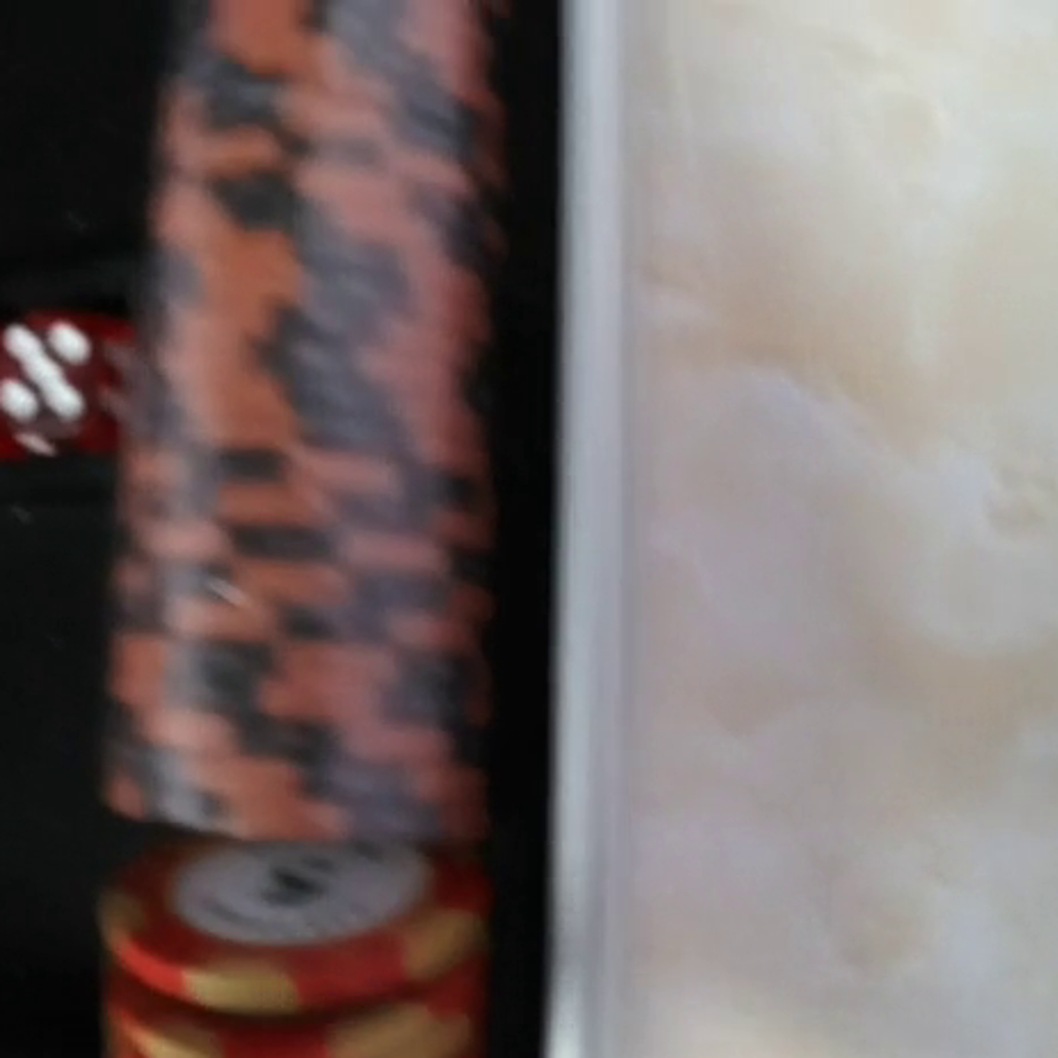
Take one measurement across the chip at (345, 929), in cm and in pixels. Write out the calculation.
Real size ≈ 3.7 cm
Edge pixels: (101, 926), (485, 932)
Size in the image = √((485 − 101)² + (932 − 926)²) = 384 px
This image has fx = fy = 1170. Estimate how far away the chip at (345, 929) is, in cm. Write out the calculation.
Distance from the camera = focal length × real size ÷ size in the image = 1170 × 3.7 ÷ 384 = 11.3 cm
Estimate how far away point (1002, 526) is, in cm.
12.9
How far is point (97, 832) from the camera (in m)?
0.137
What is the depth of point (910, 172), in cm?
13.6
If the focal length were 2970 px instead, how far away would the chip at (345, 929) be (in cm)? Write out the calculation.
Distance from the camera = focal length × real size ÷ size in the image = 2970 × 3.7 ÷ 384 = 28.6 cm
